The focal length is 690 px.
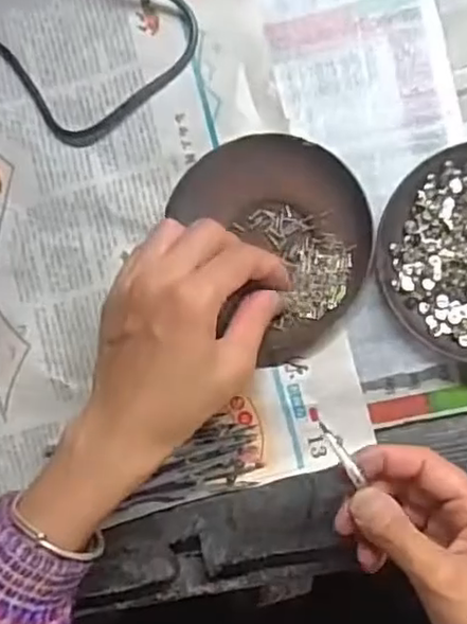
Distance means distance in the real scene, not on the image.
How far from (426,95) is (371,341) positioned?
14.2cm

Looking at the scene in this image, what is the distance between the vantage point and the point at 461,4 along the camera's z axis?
396mm

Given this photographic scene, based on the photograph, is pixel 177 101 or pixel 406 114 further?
pixel 177 101

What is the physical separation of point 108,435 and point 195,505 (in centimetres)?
8.1

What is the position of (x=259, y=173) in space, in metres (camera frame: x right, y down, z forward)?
(0.017, -0.077, 0.398)

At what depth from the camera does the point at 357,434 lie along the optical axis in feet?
1.231

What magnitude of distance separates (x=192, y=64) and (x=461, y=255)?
0.197m

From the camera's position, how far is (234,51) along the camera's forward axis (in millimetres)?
420

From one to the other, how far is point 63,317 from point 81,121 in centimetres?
11.9

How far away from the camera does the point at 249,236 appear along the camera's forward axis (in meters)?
0.400

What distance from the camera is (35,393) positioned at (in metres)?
0.422

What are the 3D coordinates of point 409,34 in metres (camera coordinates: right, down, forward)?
(0.102, -0.157, 0.396)

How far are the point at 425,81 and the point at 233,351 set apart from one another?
19.0cm

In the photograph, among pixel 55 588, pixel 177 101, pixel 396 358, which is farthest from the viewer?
pixel 177 101

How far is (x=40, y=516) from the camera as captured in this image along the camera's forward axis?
0.332 metres

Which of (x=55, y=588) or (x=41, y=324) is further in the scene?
(x=41, y=324)

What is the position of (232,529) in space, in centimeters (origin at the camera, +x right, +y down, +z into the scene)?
(0.0, 11.9, 37.3)

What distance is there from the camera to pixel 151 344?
1.076 feet

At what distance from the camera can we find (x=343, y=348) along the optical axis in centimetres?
38.2

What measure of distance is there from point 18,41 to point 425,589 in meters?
0.395

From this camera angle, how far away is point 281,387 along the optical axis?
0.390 meters

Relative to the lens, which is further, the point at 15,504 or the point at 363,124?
the point at 363,124

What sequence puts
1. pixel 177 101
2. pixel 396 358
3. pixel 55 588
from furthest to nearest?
1. pixel 177 101
2. pixel 396 358
3. pixel 55 588
